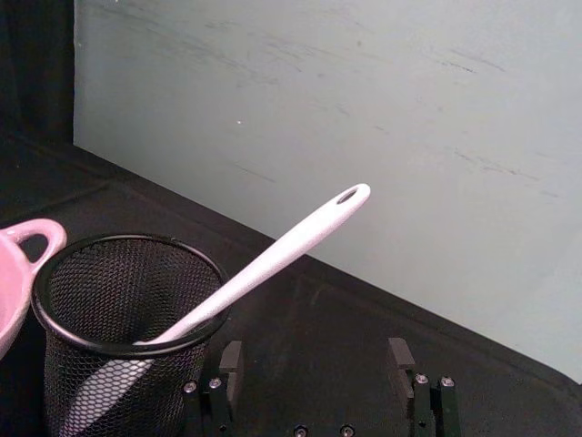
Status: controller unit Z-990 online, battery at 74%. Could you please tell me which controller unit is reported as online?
Unit Z-990.
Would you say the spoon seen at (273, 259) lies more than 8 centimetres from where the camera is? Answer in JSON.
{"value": true}
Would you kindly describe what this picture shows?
A pale long-handled utensil leans in a black mesh holder beside a pink dish with a looped handle, on a dark cloth in front of a grey panel, with dark gripper fingers at the bottom.
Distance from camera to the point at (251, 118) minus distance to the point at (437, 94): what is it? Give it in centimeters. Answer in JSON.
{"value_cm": 11.5}
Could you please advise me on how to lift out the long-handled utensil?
Grip it gently near the top of its handle and draw it out along the angle at which it leans.
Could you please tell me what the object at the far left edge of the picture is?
It is a pink dish with a looped handle, only partly in view.
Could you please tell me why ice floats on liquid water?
Ice floats because water expands as it freezes, making ice less dense than liquid water.
